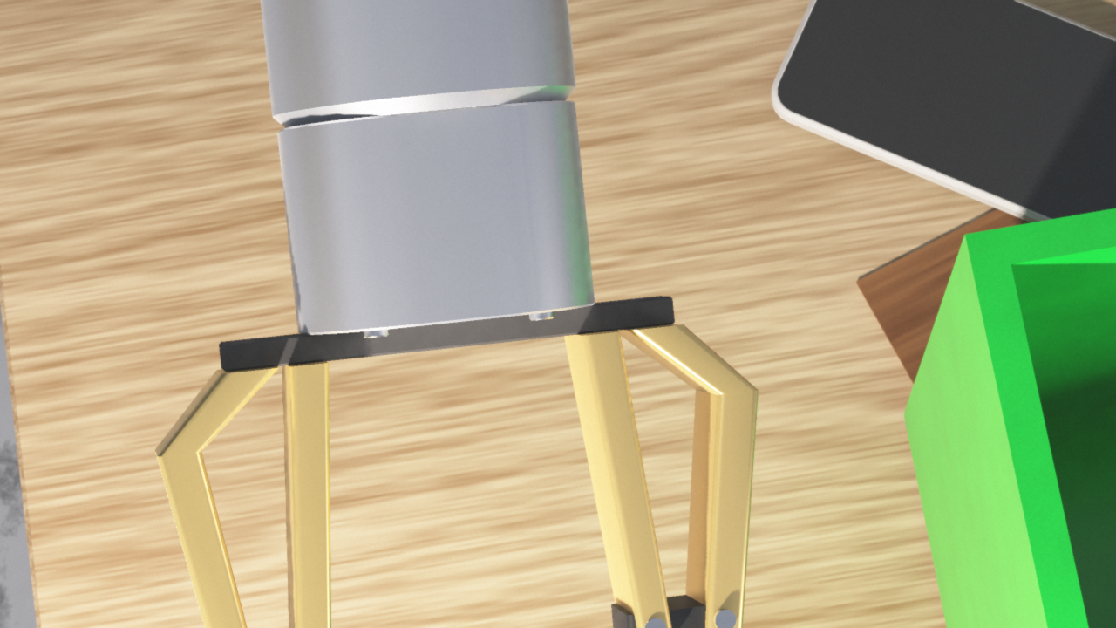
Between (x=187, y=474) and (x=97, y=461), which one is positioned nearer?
(x=187, y=474)

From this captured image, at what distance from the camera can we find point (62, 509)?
3.140ft

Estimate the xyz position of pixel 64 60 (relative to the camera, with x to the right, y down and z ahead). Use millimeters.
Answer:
(-174, -89, 997)

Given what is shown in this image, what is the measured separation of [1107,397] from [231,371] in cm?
42.5

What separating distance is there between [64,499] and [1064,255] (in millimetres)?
381

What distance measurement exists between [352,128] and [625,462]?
90mm

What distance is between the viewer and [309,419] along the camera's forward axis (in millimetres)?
576

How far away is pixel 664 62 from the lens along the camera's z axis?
98.7 cm

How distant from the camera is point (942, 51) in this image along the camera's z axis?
972 mm

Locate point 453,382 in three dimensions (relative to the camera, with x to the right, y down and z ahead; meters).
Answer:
(-0.035, 0.023, 0.962)

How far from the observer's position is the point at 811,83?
3.188ft

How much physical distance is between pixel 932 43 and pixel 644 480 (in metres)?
0.420

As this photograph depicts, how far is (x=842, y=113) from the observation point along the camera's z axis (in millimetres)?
968

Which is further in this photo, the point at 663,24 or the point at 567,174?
the point at 663,24

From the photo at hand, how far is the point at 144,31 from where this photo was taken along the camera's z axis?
3.276 feet

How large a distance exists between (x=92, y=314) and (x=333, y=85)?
42.7 centimetres

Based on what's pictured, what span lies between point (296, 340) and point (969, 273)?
22.6 cm

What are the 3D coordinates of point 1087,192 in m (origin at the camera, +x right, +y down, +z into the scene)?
(0.179, -0.041, 0.958)

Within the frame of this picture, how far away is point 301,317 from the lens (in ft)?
1.912

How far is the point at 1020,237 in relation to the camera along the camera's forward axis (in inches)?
28.98

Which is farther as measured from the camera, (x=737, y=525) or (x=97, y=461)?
(x=97, y=461)
